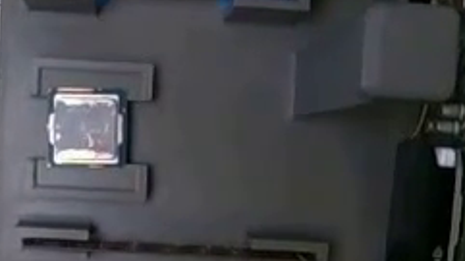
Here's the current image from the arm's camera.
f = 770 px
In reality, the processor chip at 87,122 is 0.036 metres wide.
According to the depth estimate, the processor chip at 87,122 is 0.355 metres from the camera.
